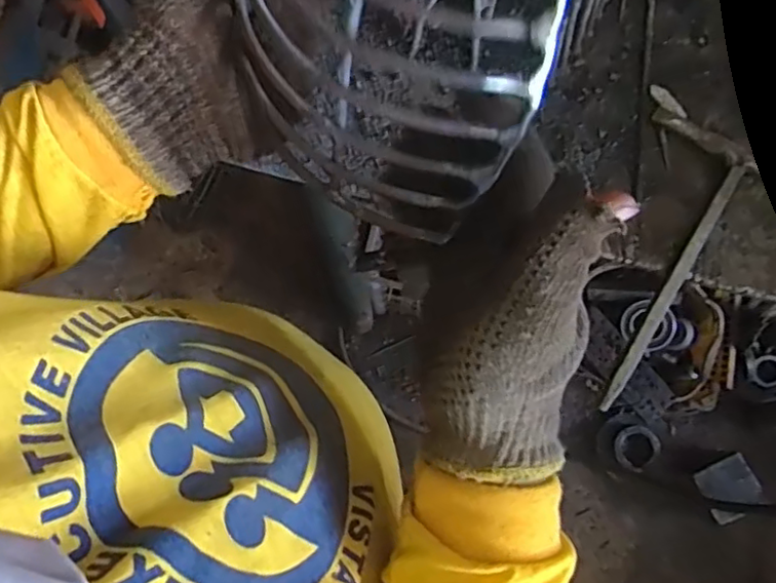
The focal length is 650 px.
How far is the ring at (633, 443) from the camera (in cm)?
122.7
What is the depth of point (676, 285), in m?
0.435
